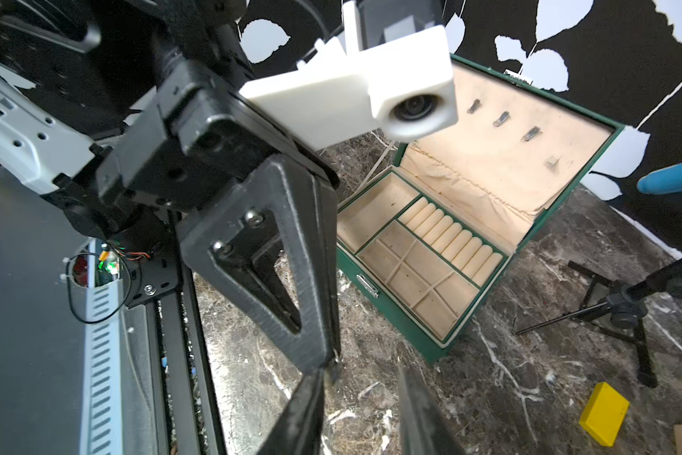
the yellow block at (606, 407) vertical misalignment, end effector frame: down by 22.2 centimetres
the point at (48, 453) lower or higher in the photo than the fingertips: lower
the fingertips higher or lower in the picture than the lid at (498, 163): lower
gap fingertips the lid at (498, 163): 32.6 centimetres
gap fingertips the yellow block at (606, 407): 38.8 centimetres
